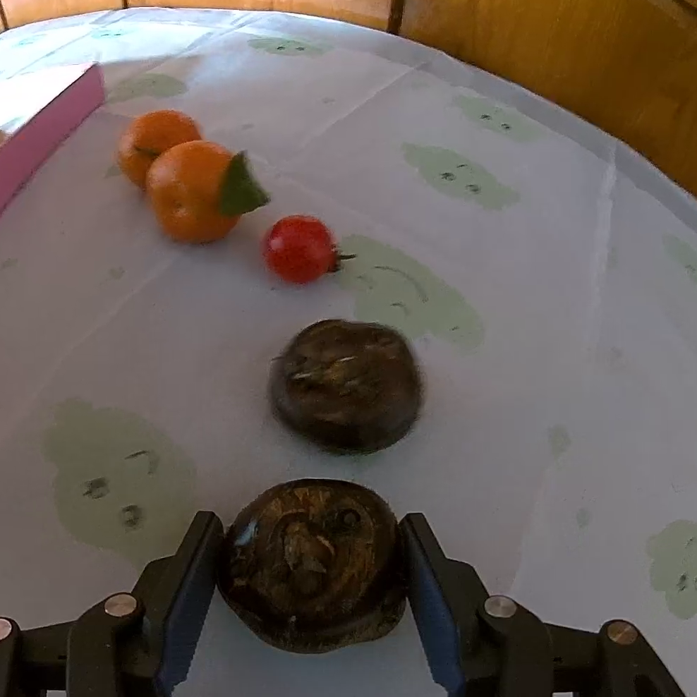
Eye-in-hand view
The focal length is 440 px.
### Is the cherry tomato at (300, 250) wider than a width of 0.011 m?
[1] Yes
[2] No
1

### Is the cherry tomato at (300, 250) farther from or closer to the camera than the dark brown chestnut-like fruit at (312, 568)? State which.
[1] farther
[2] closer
1

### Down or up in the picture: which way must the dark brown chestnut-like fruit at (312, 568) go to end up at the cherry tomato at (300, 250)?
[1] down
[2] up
2

